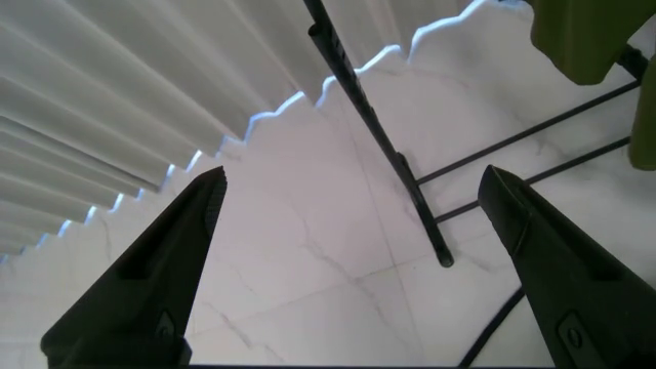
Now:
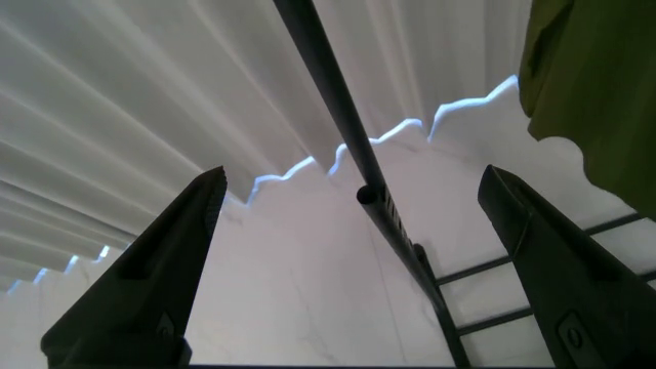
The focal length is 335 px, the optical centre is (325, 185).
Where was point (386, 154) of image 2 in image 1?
[370, 81]
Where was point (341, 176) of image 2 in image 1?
[329, 106]
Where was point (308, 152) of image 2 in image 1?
[297, 87]
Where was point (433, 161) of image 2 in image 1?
[412, 81]
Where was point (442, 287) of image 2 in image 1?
[421, 186]
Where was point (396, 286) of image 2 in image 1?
[381, 192]
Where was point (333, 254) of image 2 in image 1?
[325, 173]
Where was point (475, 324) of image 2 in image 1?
[450, 212]
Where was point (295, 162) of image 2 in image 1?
[286, 98]
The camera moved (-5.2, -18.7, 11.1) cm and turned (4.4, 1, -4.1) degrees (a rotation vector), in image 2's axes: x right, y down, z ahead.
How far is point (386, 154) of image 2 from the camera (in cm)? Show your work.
Same point in image 1: (370, 81)
Lens distortion: small
Corrected for the turn = (370, 81) rotated by (-4.4, -1, 4.1) degrees = (369, 112)
Parallax in y = 112 − 154 = -42 px
Pixels from centre = 112 − 185 = -73 px
Depth = (focal length × move down − pixels from centre × move ahead) / parallax = (335 × (-18.7) − (-73) × 11.1) / (-42) = (-6264.5 − (-810.3)) / (-42) = -5454.2 / (-42) = 129.9 cm
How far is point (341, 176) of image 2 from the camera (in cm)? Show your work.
Same point in image 1: (329, 106)
Lens distortion: small
Corrected for the turn = (329, 106) rotated by (-4.4, -1, 4.1) degrees = (328, 133)
Parallax in y = 133 − 176 = -43 px
Pixels from centre = 133 − 185 = -52 px
Depth = (focal length × move down − pixels from centre × move ahead) / parallax = (335 × (-18.7) − (-52) × 11.1) / (-43) = (-6264.5 − (-577.2)) / (-43) = -5687.3 / (-43) = 132.3 cm
